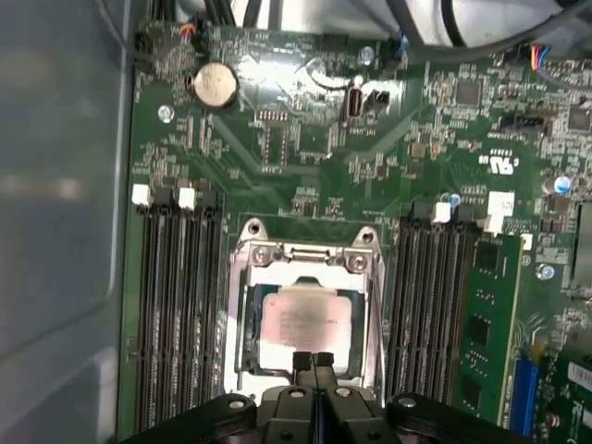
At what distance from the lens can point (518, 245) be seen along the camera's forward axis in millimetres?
150

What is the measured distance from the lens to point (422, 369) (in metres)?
0.18

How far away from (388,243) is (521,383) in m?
0.10

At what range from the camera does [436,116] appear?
0.590ft

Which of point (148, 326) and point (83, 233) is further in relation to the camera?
point (148, 326)

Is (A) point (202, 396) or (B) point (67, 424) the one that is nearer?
(B) point (67, 424)

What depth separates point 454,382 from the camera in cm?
18.1

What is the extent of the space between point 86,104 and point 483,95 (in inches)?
7.07

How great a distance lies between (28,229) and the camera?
11.5cm

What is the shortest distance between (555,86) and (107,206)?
22.3 cm

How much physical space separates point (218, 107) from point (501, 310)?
15.5 cm

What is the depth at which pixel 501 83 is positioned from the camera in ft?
0.59

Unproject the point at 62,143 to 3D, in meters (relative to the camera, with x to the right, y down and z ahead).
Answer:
(-0.082, -0.029, 0.129)

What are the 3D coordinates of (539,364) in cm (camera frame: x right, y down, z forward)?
(11.9, 6.7, 17.6)

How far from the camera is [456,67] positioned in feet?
0.59

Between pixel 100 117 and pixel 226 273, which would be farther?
pixel 226 273

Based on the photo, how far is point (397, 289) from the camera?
7.14 inches
